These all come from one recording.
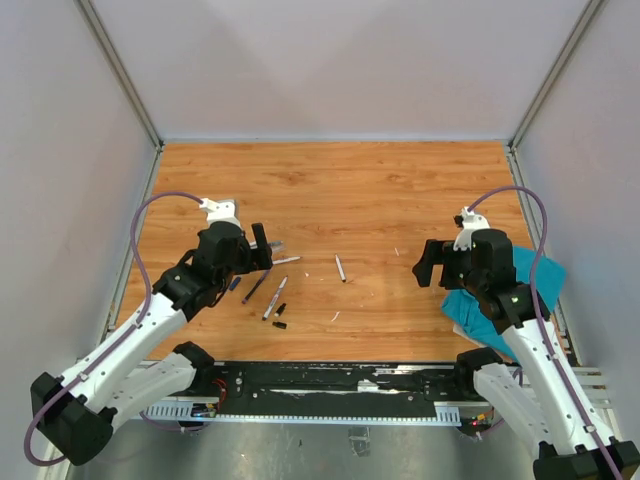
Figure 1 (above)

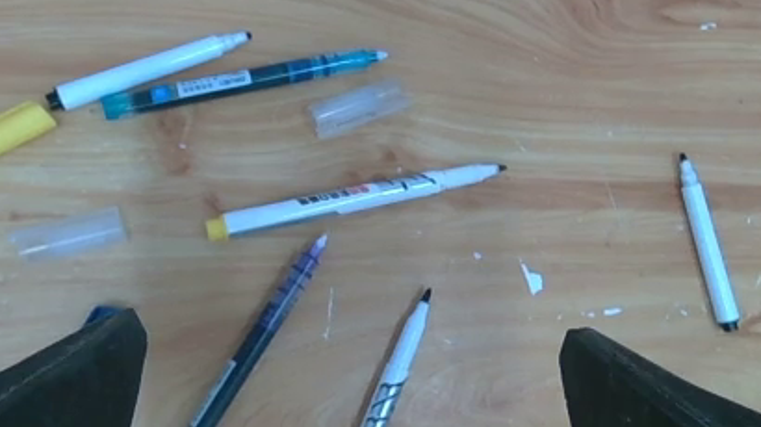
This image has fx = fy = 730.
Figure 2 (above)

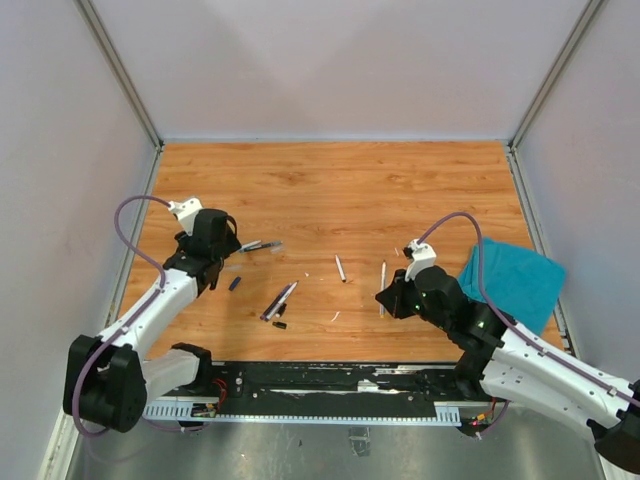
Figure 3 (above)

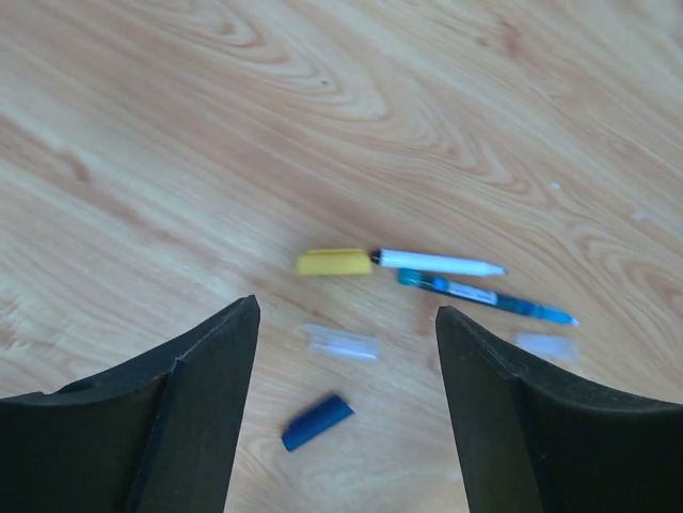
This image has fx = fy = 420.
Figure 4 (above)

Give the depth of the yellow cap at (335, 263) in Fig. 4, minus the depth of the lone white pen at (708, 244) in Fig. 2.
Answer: -0.103 m
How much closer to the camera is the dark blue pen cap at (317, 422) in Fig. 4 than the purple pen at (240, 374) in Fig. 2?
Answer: 0.057 m
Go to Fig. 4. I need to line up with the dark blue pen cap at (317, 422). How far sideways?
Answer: 0.016 m left
